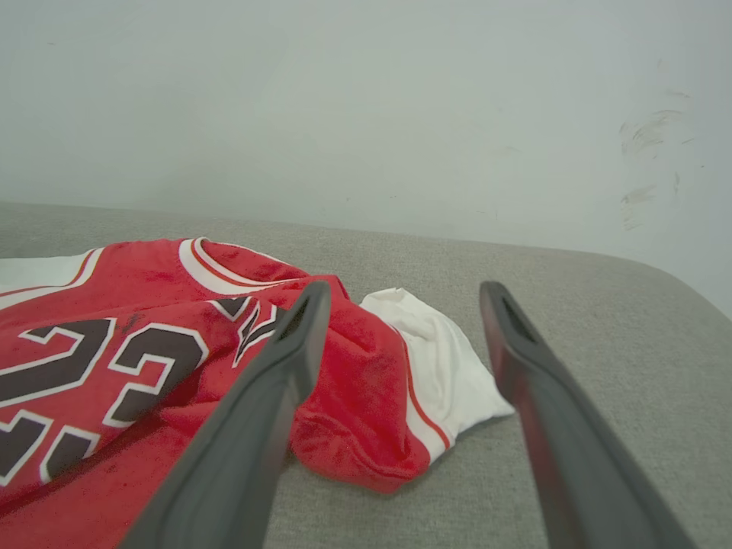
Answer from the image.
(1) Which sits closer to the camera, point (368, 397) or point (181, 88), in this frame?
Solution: Point (368, 397)
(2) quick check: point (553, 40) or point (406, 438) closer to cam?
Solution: Point (406, 438)
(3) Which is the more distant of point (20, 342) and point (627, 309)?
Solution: Point (627, 309)
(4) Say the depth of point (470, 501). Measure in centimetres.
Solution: 16.7 centimetres
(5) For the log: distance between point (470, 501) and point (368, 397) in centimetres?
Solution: 6.7 centimetres
